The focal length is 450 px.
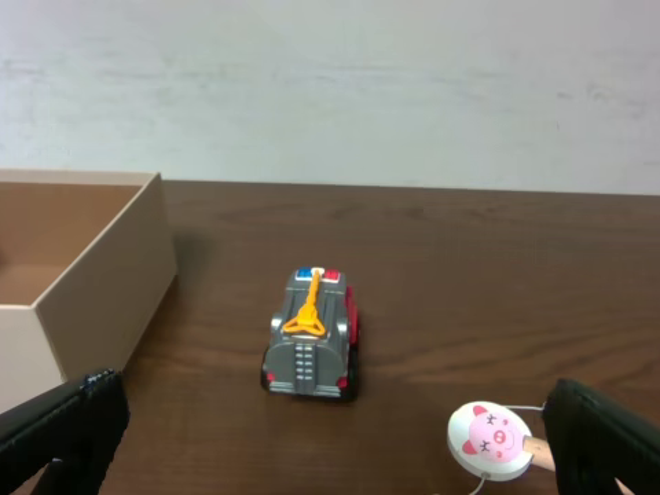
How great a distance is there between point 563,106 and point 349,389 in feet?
1.56

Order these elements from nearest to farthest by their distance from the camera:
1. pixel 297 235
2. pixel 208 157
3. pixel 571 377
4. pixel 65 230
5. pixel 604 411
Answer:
pixel 604 411 → pixel 571 377 → pixel 65 230 → pixel 297 235 → pixel 208 157

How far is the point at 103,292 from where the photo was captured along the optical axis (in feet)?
0.97

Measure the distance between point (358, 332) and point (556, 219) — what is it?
1.117ft

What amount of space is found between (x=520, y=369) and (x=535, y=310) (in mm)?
81

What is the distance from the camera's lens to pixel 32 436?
0.07 meters

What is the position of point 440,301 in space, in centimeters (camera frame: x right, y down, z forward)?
(9.9, 4.9, 39.9)

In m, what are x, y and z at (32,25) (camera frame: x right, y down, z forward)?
(-0.350, -0.262, 0.520)

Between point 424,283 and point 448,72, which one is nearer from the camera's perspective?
point 424,283

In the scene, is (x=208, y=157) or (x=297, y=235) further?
(x=208, y=157)

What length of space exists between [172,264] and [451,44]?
0.41 meters

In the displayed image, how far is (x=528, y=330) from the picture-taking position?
1.206 feet

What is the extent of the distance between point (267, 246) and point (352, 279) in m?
0.11

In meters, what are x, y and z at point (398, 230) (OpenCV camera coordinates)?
(0.078, -0.020, 0.514)

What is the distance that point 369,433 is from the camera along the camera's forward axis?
281 millimetres

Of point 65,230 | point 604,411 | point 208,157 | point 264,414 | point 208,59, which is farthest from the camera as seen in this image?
point 208,157

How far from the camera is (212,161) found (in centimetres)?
61.0

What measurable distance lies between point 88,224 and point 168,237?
0.07m

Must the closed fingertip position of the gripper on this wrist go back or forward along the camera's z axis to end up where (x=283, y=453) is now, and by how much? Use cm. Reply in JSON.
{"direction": "forward", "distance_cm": 17.4}

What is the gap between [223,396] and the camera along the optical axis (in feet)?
1.00

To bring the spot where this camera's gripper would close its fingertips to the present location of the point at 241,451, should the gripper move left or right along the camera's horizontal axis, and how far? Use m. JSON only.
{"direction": "left", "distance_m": 0.054}

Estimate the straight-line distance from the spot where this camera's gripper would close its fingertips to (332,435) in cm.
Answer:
20.3

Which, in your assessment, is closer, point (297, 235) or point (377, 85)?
point (297, 235)

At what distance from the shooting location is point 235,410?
0.970 feet

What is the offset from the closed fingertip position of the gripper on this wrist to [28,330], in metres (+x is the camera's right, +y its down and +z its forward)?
(-0.159, 0.009, 0.139)

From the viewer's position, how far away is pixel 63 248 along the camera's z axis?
0.42 m

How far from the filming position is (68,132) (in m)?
0.59
